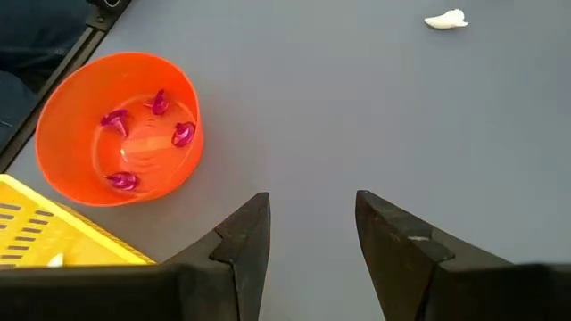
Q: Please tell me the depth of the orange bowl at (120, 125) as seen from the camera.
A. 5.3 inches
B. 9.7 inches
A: B.
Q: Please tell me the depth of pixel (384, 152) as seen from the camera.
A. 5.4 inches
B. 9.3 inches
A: B.
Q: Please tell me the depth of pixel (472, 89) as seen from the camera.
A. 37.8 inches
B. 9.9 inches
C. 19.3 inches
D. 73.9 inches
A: B.
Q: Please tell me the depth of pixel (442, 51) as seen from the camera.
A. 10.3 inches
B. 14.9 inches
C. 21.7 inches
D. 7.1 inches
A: A.
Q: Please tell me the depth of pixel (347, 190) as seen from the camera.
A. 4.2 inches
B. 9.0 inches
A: B.
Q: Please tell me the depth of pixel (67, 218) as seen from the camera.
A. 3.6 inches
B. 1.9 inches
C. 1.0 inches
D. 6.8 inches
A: D.
